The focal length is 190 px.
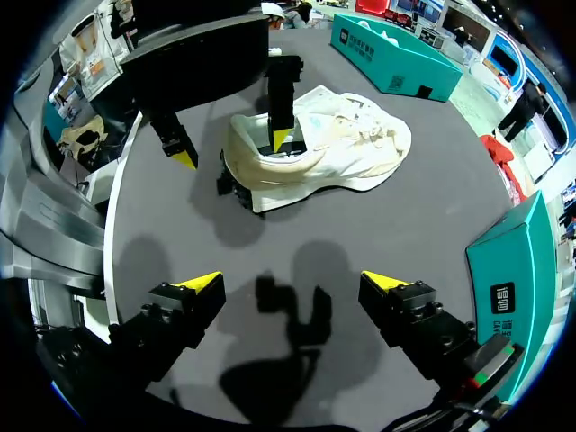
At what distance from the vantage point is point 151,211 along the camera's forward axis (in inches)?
9.88

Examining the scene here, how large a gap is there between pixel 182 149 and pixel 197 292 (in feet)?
0.454

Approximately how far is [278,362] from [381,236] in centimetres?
21.5

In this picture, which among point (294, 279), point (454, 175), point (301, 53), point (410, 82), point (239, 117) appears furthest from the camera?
point (301, 53)

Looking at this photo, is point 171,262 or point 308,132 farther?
point 171,262

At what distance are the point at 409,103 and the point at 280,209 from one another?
429 mm

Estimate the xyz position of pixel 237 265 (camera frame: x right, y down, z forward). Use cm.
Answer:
(-6.9, 7.3, 22.5)

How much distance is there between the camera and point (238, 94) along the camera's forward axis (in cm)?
35.7

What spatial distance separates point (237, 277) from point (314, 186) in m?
0.153

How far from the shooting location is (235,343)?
185 millimetres

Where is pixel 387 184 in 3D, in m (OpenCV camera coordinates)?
(0.150, -0.034, 0.272)

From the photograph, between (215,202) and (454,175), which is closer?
(215,202)

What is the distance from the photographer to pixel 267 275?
0.221 m

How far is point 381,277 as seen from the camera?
0.297 ft

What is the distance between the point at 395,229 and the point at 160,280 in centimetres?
34.6

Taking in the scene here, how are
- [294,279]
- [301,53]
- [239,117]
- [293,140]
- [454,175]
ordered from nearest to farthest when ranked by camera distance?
[239,117] → [294,279] → [293,140] → [454,175] → [301,53]

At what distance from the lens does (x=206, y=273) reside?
22.0 centimetres

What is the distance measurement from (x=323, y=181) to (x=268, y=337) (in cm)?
20.7

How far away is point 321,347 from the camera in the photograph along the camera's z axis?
0.606 feet

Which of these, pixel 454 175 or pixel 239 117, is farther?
pixel 454 175

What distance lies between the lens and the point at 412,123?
1.105 feet

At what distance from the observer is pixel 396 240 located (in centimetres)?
23.8

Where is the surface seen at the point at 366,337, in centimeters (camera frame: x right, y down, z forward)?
(9.5, 16.8, 18.7)
